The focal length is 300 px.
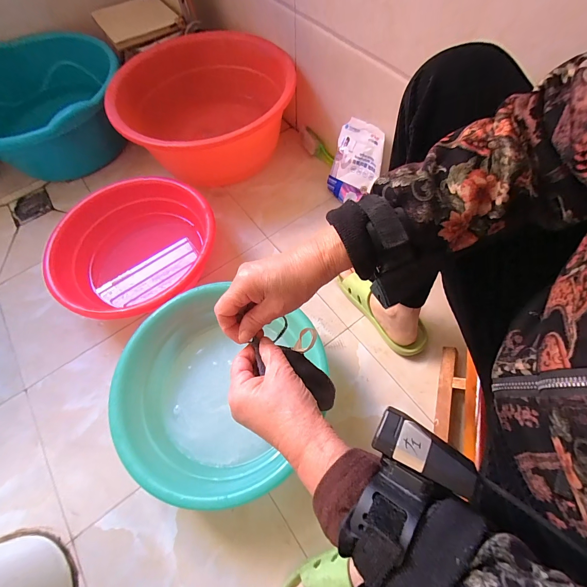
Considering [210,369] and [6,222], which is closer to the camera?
[210,369]

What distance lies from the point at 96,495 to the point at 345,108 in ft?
3.051

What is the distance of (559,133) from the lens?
8.46 inches

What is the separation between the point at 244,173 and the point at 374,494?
29.08 inches

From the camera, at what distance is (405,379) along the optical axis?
0.572 metres

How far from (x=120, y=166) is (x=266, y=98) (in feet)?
1.498

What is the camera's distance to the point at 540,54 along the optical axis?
0.375 metres

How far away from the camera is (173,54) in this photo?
0.809m

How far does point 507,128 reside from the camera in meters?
0.234

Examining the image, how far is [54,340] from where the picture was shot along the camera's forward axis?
25.48 inches

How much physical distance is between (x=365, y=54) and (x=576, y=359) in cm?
63.3

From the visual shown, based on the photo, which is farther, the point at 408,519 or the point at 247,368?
the point at 247,368

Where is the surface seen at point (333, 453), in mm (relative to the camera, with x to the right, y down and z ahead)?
(30, 120, 225)

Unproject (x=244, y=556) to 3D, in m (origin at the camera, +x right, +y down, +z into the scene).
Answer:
(-0.077, 0.409, 0.468)

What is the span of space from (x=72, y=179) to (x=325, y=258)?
92.4 centimetres

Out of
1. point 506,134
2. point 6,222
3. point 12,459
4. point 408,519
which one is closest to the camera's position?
point 408,519

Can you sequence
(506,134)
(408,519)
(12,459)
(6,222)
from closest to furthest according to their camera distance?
(408,519), (506,134), (12,459), (6,222)

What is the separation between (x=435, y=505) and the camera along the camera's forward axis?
201 millimetres

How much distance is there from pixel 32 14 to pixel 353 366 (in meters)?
1.264

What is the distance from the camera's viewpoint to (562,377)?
18.4 centimetres

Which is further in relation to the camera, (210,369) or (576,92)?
(210,369)

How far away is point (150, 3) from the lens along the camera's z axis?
0.900 meters

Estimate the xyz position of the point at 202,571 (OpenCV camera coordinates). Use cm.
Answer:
(-14.0, 42.7, 46.2)
